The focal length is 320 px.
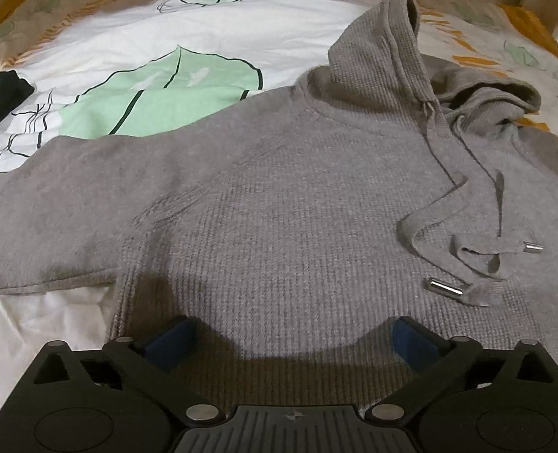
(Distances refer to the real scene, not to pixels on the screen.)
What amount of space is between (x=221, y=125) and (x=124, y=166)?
0.07 meters

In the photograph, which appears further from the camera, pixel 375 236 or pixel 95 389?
pixel 375 236

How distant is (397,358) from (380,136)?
0.15m

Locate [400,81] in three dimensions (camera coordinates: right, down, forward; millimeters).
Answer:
(86, -107, 200)

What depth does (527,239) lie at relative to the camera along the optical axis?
0.510 ft

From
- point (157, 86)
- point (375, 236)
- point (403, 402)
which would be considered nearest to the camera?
point (403, 402)

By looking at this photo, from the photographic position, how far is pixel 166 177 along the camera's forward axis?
176 mm

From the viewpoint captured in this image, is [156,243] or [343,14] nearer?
[156,243]

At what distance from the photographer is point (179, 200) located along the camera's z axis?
6.45 inches

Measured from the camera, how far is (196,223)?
0.15 metres

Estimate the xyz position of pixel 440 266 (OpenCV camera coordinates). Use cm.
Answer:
(8.0, 1.9, 14.2)

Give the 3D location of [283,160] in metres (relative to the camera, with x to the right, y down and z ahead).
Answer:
(0.002, -0.039, 0.185)

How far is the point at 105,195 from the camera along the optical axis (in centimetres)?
16.6

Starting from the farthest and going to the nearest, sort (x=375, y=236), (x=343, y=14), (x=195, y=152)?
1. (x=343, y=14)
2. (x=195, y=152)
3. (x=375, y=236)

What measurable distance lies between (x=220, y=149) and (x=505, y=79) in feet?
0.89

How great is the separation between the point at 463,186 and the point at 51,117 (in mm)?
374

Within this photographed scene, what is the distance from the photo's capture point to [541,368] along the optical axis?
6.0 centimetres

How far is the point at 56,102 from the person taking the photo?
27.9 centimetres

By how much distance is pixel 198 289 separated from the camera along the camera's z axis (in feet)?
0.44

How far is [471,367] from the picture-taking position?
2.83 inches

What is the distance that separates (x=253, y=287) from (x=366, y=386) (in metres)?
0.06

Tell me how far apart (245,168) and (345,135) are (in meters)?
0.07

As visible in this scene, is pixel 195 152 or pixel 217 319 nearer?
pixel 217 319
